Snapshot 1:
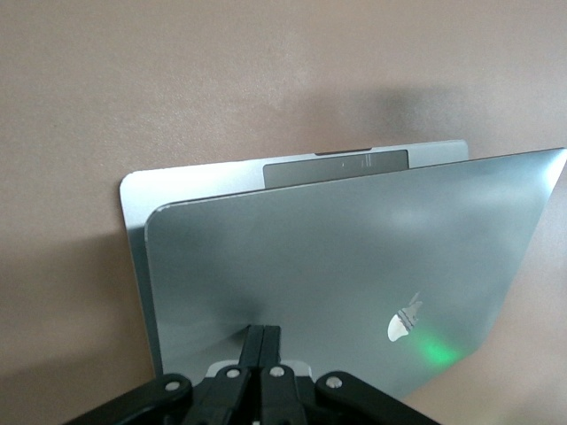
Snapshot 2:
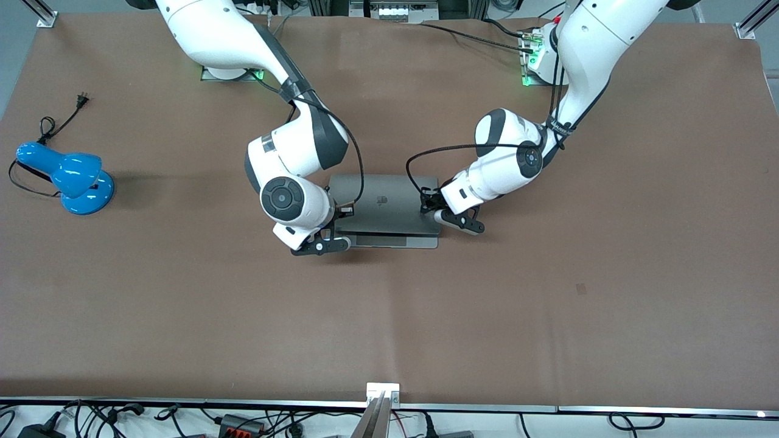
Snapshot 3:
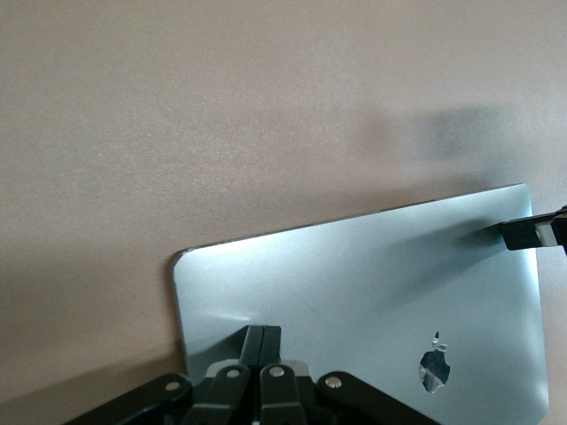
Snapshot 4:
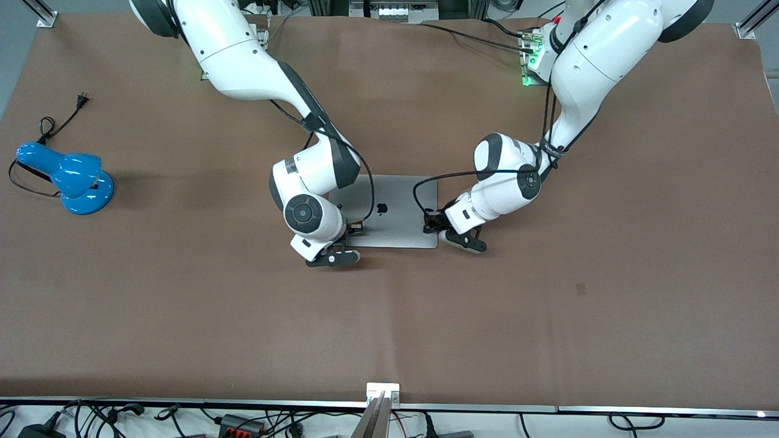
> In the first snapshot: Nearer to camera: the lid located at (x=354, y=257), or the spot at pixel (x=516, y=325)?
The lid located at (x=354, y=257)
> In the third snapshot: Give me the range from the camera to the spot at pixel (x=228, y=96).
16.4 centimetres
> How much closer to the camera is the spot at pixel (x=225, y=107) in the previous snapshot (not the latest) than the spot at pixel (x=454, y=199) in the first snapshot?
5.1 centimetres
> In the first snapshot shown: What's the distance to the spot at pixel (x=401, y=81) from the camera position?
28.8 centimetres
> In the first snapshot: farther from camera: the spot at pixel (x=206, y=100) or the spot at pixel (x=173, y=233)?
The spot at pixel (x=206, y=100)
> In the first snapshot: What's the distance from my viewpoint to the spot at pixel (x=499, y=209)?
24.5 centimetres
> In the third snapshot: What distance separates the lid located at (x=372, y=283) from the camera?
20.4 centimetres
